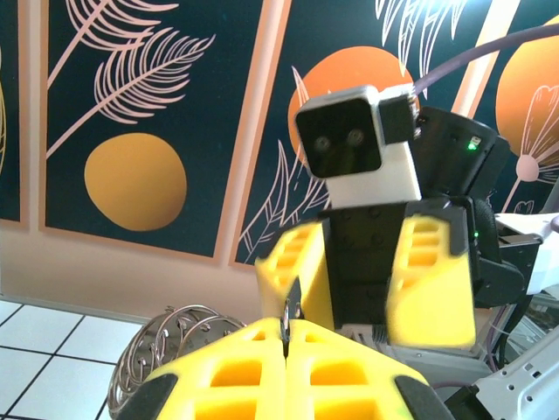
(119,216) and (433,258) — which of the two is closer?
(433,258)

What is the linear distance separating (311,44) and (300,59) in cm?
2.8

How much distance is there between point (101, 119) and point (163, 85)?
12.0 cm

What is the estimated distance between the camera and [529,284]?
277 mm

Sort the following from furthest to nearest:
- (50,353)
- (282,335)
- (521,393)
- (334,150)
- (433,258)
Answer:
(50,353)
(521,393)
(334,150)
(433,258)
(282,335)

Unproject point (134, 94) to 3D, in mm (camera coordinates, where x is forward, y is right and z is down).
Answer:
(558, -232, -190)

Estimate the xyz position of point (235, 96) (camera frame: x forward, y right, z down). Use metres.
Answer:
(0.567, -0.070, -0.189)

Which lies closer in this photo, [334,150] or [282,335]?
[282,335]

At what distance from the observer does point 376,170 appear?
0.612 feet

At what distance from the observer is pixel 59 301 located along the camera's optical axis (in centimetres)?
67.1

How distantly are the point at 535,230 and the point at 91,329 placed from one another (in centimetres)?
62.1

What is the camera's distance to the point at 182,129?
0.580 metres

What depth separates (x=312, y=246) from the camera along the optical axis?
164 mm

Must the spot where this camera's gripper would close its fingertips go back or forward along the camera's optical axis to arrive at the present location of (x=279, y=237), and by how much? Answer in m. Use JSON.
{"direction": "forward", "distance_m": 0.085}

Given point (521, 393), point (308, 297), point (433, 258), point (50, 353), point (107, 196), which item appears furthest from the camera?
point (107, 196)

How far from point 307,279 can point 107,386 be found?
0.459 metres

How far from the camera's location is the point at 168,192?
61.6cm

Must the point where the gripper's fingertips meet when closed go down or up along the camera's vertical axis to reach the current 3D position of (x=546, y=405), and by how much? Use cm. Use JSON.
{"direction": "down", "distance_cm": 17.0}

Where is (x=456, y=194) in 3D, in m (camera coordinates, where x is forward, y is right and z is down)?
(0.238, 0.124, -0.012)

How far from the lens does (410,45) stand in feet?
1.809

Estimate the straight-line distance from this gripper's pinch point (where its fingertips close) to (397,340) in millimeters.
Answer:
44

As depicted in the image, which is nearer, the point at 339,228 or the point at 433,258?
the point at 433,258

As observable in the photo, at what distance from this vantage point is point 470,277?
0.124m

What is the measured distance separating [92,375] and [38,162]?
0.363 m

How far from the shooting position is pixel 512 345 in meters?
0.739

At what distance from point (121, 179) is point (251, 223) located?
240 mm

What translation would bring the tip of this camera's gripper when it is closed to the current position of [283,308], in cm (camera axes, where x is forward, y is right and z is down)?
(3.7, 0.1, 0.2)
